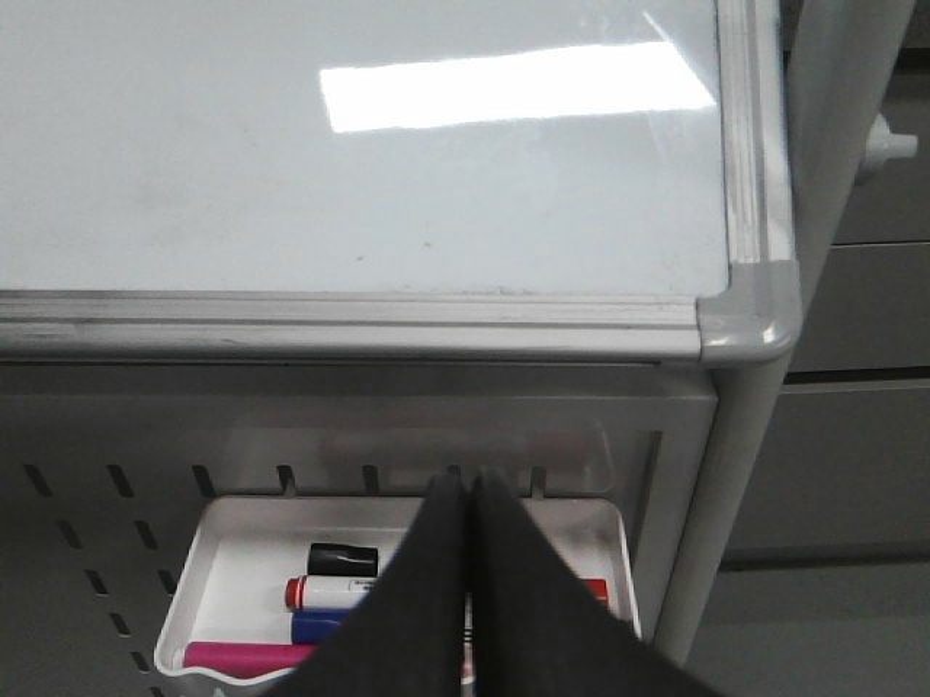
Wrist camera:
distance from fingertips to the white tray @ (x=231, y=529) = 26.5 cm
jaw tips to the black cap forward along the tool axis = 18.2 cm
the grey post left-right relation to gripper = right
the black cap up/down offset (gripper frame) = down by 14.8 cm
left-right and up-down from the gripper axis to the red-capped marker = left by 6.2 cm; down by 15.2 cm
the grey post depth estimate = 29.5 cm
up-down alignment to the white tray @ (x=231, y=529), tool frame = down by 13.9 cm
